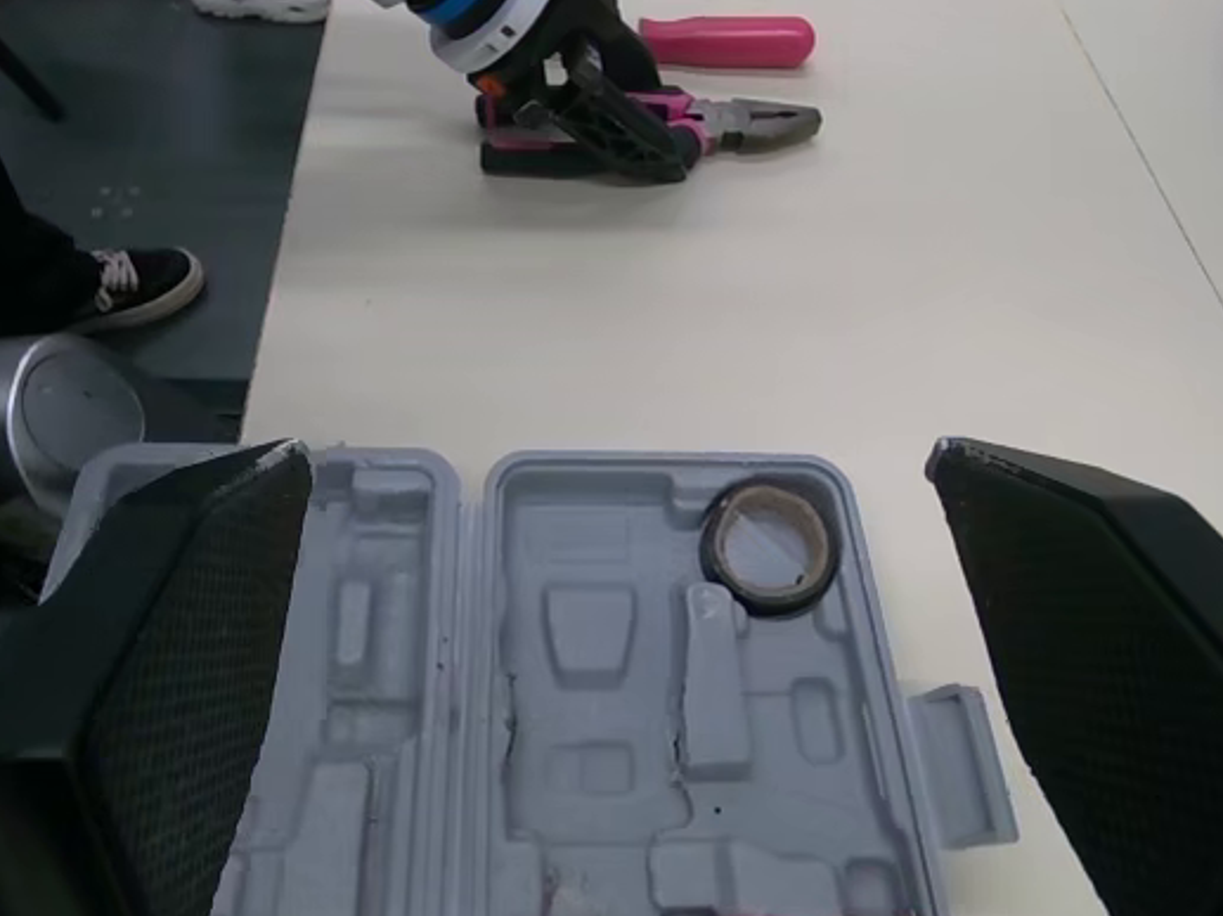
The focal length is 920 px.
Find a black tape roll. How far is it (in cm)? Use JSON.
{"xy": [760, 495], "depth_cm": 30.3}
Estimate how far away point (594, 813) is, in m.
0.253
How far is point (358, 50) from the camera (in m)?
0.453
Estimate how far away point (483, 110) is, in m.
0.410
